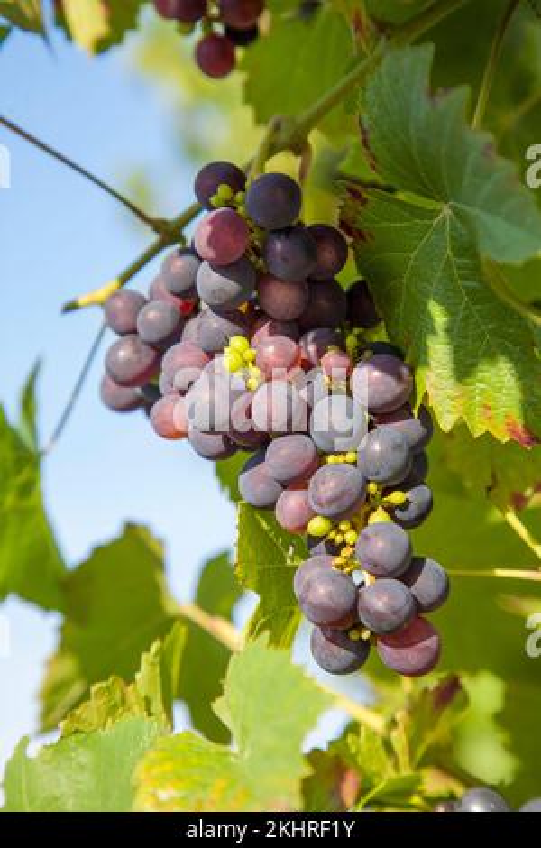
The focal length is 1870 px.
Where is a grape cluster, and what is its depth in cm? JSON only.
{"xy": [291, 408], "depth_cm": 52.9}
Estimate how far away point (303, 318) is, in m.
0.548
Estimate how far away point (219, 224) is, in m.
0.535
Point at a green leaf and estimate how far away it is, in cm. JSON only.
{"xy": [107, 619], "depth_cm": 76.8}
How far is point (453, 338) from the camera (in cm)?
54.1
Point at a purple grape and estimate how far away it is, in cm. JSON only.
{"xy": [412, 648], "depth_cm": 53.0}
